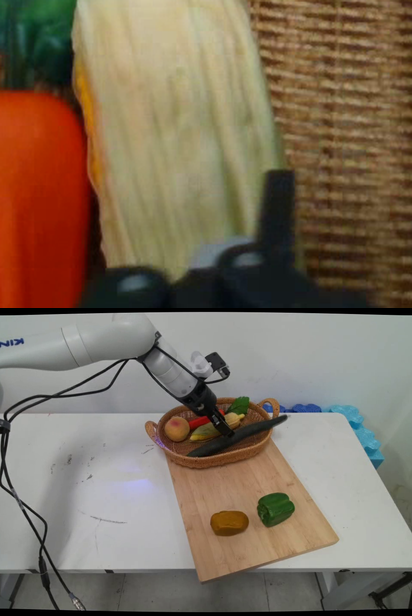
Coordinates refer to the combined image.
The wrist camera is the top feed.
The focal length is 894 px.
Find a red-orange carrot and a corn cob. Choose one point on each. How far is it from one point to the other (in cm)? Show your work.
Red-orange carrot: at (2, 251), depth ≈ 23.4 cm
Corn cob: at (169, 132), depth ≈ 23.0 cm
Gap across the image ≈ 5.3 cm
Depth gap = 23.4 - 23.0 = 0.4 cm
Straight-line distance = sqrt(gap across the image^2 + depth gap^2) = sqrt(5.3^2 + 0.4^2) = 5.3 cm
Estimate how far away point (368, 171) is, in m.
0.281
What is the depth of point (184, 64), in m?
0.236
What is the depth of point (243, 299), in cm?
13.0
